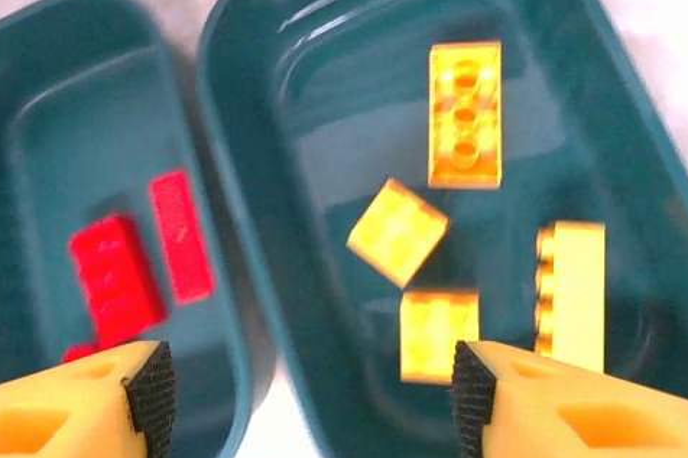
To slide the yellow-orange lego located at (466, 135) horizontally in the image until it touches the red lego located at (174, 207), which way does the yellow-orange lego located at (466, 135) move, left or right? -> Left
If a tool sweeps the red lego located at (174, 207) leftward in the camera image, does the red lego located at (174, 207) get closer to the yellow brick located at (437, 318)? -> No
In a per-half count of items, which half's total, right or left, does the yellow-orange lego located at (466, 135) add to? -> Right
